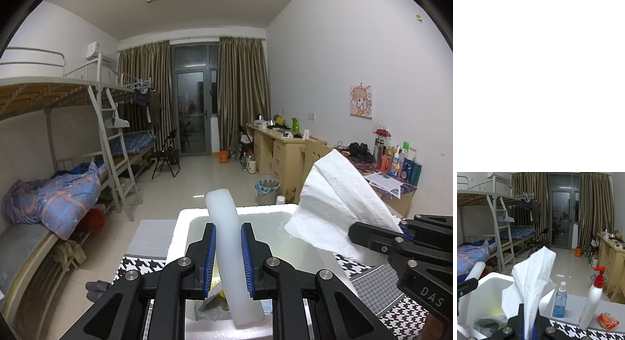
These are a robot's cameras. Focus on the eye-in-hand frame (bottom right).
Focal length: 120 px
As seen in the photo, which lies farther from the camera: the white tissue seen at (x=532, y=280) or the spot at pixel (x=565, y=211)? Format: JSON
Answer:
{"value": "spot at pixel (x=565, y=211)"}
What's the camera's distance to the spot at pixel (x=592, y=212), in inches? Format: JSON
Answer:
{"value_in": 124.5}
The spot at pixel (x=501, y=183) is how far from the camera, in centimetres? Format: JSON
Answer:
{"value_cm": 312.8}
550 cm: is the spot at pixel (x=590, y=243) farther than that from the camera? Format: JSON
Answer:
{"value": false}
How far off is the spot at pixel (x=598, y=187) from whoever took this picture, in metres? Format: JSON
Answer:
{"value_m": 2.832}
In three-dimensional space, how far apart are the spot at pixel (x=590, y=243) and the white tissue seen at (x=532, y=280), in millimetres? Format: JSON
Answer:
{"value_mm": 3139}
